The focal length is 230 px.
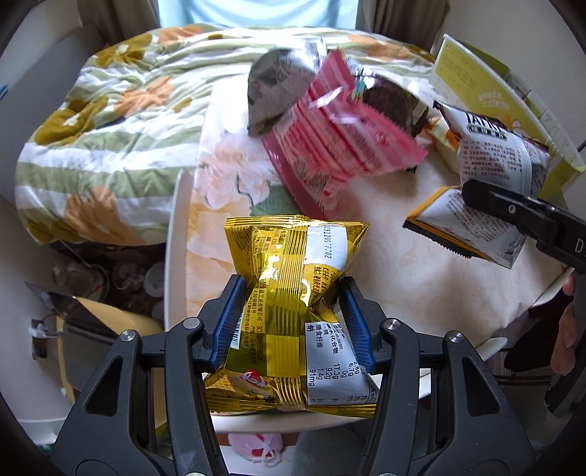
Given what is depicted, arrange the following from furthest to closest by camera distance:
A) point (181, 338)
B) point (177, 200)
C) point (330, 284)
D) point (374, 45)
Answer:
point (374, 45)
point (177, 200)
point (330, 284)
point (181, 338)

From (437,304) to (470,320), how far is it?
4.7 cm

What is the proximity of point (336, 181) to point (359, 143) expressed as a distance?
3.4 centimetres

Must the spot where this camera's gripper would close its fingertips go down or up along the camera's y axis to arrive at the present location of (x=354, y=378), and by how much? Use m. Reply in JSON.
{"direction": "down", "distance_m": 0.027}

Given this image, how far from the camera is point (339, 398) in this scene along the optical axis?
0.07 metres

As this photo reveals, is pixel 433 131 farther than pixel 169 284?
Yes

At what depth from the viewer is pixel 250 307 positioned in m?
0.09

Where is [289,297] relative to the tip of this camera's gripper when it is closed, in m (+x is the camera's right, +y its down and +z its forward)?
(-0.001, -0.006, -0.043)

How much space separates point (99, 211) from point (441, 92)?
823mm

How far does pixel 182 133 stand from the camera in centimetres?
49.1

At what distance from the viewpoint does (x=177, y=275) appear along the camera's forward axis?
0.488ft

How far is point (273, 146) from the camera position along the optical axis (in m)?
0.21

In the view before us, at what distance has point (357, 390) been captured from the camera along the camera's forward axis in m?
0.07

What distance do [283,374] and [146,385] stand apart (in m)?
0.05

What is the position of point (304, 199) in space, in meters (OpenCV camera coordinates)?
(0.009, -0.022, 0.183)

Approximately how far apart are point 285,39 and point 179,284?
0.97 m

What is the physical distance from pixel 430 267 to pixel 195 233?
20.9cm

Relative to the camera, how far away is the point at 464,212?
116 millimetres

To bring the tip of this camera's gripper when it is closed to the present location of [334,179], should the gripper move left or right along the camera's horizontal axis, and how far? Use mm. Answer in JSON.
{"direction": "right", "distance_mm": 30}

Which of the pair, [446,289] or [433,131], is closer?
[446,289]

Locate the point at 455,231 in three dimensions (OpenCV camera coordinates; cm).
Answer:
(10.9, 0.4, 12.3)

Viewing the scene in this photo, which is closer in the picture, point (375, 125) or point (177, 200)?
point (375, 125)

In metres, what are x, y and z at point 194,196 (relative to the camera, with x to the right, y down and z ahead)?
(-0.090, -0.027, 0.191)

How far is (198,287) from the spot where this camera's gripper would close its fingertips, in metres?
0.08

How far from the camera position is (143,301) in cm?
71.3

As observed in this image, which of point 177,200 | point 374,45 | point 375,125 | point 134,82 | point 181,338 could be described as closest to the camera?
point 181,338

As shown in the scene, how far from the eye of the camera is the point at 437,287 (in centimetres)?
16.5
